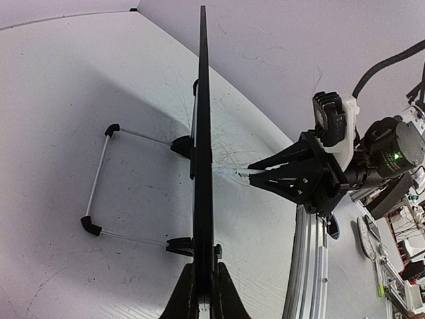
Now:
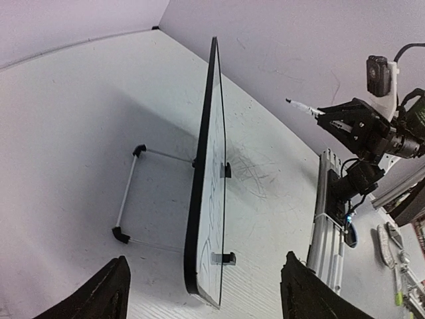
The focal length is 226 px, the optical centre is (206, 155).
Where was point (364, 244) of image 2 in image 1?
[345, 235]
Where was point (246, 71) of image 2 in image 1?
[225, 57]
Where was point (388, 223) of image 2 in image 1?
[366, 216]
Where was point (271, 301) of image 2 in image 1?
[261, 297]
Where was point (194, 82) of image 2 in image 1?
[172, 65]
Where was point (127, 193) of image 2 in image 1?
[98, 177]
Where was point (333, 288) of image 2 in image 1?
[321, 281]
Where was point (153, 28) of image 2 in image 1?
[131, 9]
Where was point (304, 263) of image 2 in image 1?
[289, 256]
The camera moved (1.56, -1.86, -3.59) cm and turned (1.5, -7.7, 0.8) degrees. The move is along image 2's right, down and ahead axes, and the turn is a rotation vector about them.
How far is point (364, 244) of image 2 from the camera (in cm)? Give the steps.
In image 1: (345, 235)
Lens distortion: too large to triangulate
Estimated depth ≈ 52.0 cm
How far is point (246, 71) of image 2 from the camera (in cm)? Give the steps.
In image 1: (225, 57)
Lens distortion: too large to triangulate
Estimated depth ≈ 69.3 cm
